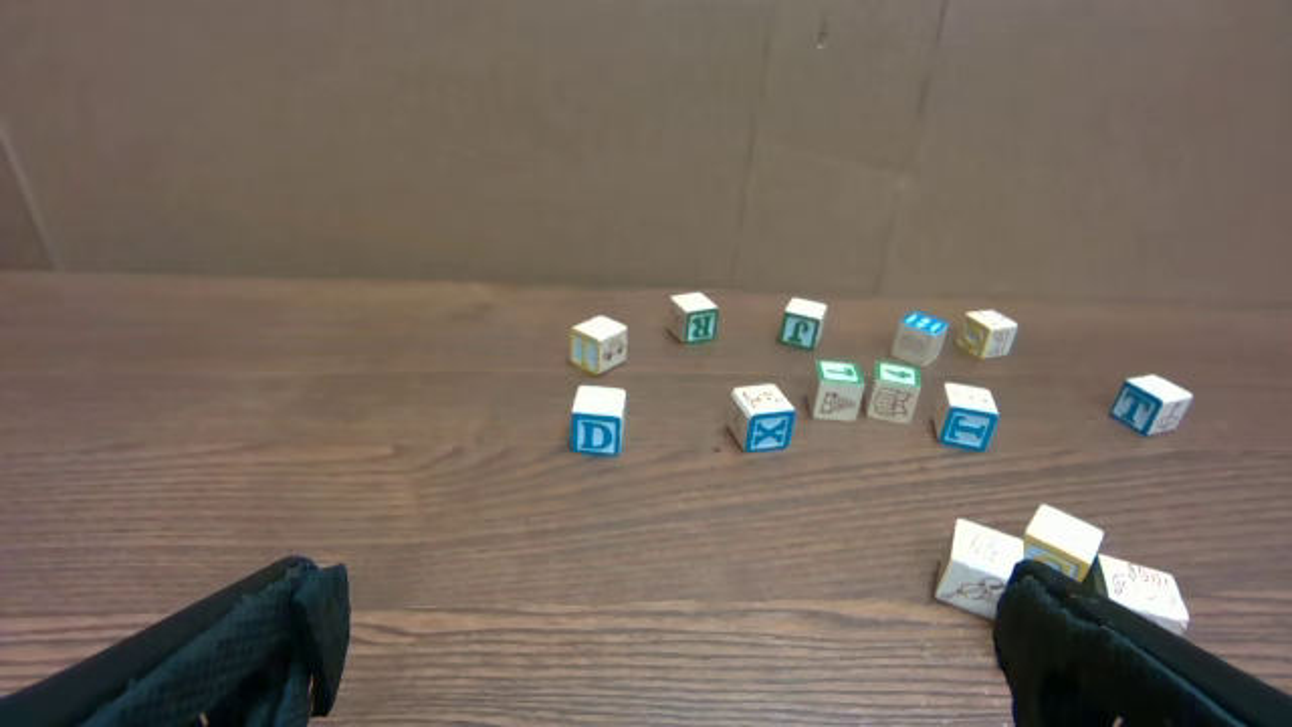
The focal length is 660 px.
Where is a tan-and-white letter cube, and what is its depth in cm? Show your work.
Position in the image: (984, 556)
Endpoints: (966, 608), (992, 530)
Apparent span = √((992 - 966)² + (608 - 530)²) = 82 px
Actual span ≈ 3.9 cm
Depth = focal length × actual span / apparent span = 660 × 3.9 / 82 = 31.4 cm
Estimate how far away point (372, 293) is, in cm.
57.6
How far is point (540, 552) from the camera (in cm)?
32.6
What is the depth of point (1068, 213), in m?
0.626
